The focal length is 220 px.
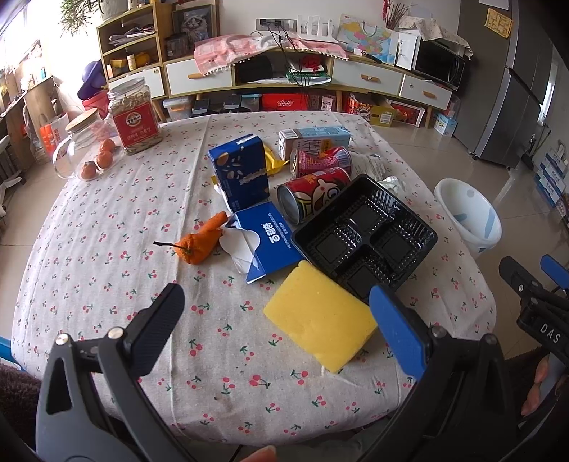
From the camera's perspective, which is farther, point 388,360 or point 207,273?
point 207,273

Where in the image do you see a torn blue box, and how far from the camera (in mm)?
(266, 242), 233 mm

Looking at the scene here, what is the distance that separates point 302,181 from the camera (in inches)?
9.80

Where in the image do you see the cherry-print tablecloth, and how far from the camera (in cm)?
(105, 249), 22.7 cm

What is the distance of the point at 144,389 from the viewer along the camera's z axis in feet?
0.444

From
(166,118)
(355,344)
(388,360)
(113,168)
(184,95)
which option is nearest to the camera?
(355,344)

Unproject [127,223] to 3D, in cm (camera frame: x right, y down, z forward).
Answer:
(-22.0, -0.9, 25.6)

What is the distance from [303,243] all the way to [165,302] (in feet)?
0.561

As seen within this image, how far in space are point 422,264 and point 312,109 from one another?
4.252ft

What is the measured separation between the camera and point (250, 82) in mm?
1017

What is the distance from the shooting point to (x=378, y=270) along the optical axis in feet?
0.710

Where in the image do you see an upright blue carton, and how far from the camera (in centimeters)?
(240, 172), 24.0 centimeters

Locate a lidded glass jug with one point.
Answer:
(78, 136)

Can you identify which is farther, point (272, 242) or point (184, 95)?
point (184, 95)

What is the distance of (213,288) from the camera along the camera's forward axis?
21.7 cm

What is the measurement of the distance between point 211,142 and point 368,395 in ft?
1.476

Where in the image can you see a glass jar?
(136, 116)

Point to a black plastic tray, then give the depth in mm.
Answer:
(365, 238), 212 mm

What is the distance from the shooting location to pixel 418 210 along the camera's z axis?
0.986 feet

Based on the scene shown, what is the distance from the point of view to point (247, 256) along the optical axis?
0.790 feet

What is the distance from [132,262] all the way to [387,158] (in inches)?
18.34

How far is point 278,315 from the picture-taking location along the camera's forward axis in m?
0.176

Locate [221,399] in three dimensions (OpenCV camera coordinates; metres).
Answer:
(-0.053, 0.148, 0.145)
